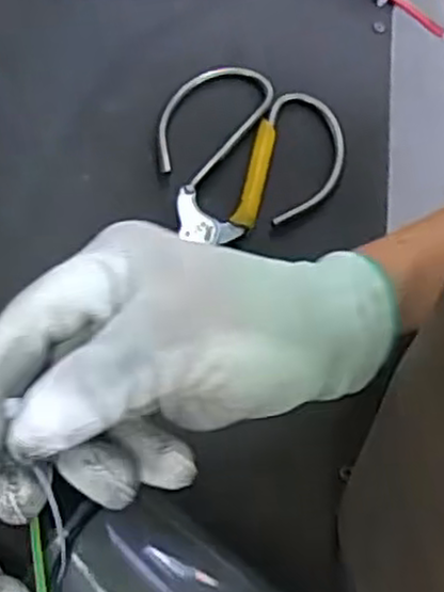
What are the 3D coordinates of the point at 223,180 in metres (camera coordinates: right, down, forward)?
(0.000, -0.063, 0.425)

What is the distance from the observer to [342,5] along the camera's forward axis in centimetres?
48.3

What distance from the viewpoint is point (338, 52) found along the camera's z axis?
0.475 metres

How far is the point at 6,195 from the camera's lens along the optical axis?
0.419 metres

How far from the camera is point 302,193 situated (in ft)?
1.404

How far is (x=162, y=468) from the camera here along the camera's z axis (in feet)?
0.898

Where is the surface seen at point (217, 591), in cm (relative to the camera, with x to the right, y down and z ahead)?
(-0.3, 11.2, 31.2)

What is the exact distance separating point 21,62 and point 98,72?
0.047m

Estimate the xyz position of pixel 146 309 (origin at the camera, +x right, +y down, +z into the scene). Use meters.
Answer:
(-0.025, 0.004, 0.261)

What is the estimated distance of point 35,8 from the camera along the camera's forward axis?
46.3cm

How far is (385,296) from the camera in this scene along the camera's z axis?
0.974 feet

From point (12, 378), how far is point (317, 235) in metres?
0.221

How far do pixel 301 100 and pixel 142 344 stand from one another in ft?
0.796

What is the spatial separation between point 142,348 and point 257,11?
297 mm

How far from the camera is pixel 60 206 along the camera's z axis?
1.385 feet

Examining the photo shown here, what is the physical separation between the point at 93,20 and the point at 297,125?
0.460ft

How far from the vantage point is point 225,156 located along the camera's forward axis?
42.9cm
